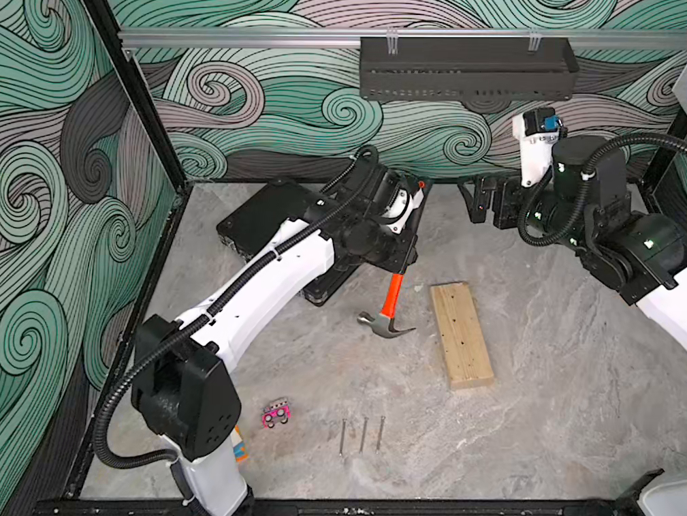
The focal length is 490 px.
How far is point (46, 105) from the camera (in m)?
0.803
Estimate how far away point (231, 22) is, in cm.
96.5
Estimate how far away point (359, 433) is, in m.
0.845
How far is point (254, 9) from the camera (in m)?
0.949
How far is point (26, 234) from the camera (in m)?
0.765
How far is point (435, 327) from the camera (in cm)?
95.2
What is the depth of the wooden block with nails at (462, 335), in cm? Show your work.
Edges: (450, 283), (473, 387)
Actual size ≈ 20.4 cm
Size in pixels = √((473 - 450)² + (387 - 283)²) = 107 px
Depth = focal length · actual size / size in pixels = 490 · 20.4 / 107 = 93.4 cm
